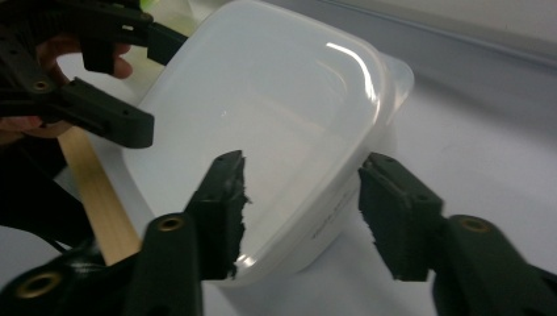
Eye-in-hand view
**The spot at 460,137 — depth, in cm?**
I'd estimate 15.4 cm.

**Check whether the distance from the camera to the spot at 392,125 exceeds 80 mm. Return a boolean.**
True

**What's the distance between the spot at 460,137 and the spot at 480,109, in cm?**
My estimate is 2.0 cm.

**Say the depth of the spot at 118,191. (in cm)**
Maybe 23.7 cm.

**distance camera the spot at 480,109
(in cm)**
About 15.6 cm.

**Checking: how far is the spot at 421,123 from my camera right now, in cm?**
16.6 cm from the camera.

